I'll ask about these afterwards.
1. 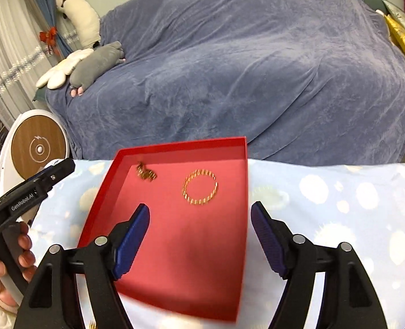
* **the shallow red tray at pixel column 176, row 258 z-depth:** 8.4 inches
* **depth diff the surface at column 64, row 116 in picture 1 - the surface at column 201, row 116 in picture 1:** 8.2 inches
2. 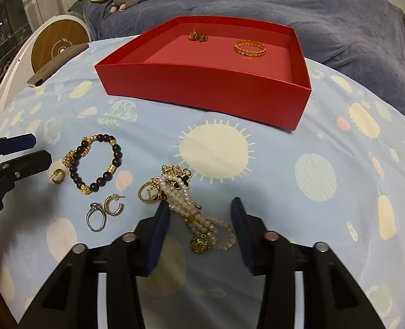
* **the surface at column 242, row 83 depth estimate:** 5.1 inches
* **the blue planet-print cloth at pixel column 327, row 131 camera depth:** 6.1 inches
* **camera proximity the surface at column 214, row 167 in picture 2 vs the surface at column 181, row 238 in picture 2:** The surface at column 181, row 238 in picture 2
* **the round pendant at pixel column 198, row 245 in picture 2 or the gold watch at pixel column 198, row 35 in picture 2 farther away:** The gold watch
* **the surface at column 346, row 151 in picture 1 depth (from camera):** 21.8 inches
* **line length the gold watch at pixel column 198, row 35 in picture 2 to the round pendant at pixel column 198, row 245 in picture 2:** 13.6 inches
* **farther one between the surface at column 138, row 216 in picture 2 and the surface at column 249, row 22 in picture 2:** The surface at column 249, row 22 in picture 2
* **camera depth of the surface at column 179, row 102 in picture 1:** 26.5 inches
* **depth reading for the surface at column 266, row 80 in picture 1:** 21.0 inches
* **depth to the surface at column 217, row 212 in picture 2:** 4.8 inches
